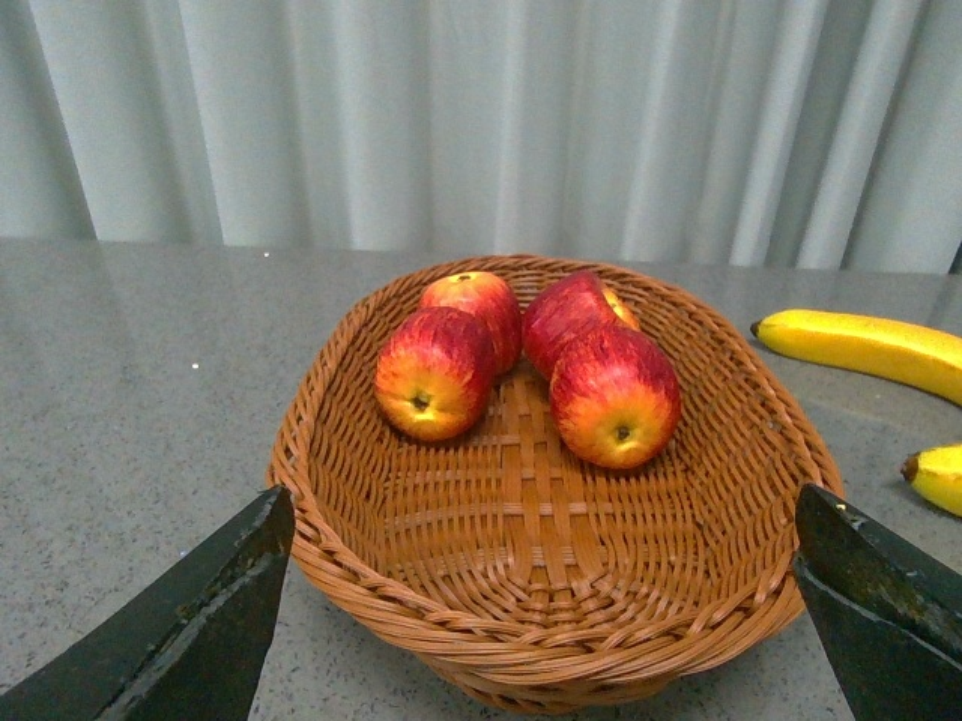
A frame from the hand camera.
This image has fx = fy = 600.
gripper advance to level with the red apple at column 478, row 293: 25.7 centimeters
the red apple at column 478, row 293 lateral displacement from the gripper axis: 0.9 centimeters left
jaw tips to the short banana at column 920, row 356 forward along the gripper's pointing direction: 28.2 centimeters
the short banana at column 920, row 356 lateral side vs the fingertips: right
